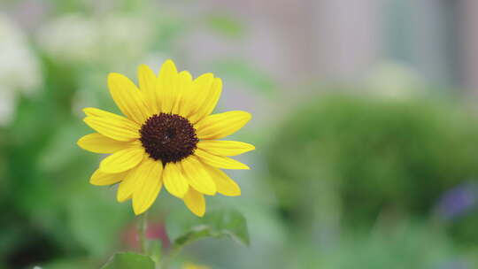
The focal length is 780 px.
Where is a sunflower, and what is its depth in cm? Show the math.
Position in the image: (165, 138)
Opposite edges: (85, 122), (253, 149)
Apparent size = sqrt((253 - 85)**2 + (149 - 122)**2) = 170 px
Actual size ~ 8.6 cm
Depth = focal length * actual size / apparent size = 780 * 8.6 / 170 = 39.5 cm
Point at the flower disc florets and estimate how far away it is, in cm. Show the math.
Position in the image: (168, 137)
Opposite edges: (140, 132), (196, 143)
Apparent size = sqrt((196 - 140)**2 + (143 - 132)**2) = 57 px
Actual size ~ 2.9 cm
Depth = focal length * actual size / apparent size = 780 * 2.9 / 57 = 39.7 cm
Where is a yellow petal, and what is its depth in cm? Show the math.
Position in the image: (225, 147)
Opposite edges: (197, 145), (254, 148)
Apparent size = sqrt((254 - 197)**2 + (148 - 145)**2) = 57 px
Actual size ~ 2.9 cm
Depth = focal length * actual size / apparent size = 780 * 2.9 / 57 = 39.7 cm
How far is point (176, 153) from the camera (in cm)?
39.7
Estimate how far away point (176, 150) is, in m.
0.397
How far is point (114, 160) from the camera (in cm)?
37.6
